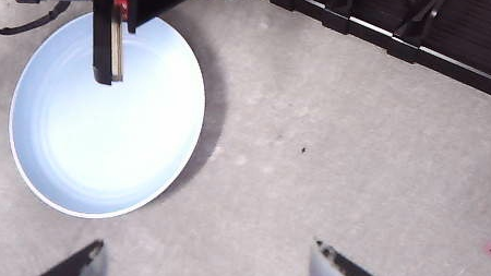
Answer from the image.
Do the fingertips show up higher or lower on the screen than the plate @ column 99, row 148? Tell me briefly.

In the photo, the fingertips appear lower than the plate @ column 99, row 148.

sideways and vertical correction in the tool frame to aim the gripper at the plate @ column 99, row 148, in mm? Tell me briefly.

It's 111 millimetres to the left and 91 millimetres down.

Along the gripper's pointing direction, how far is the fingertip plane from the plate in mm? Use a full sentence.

The gripper's remaining advance to be level with the plate is 330 millimetres.

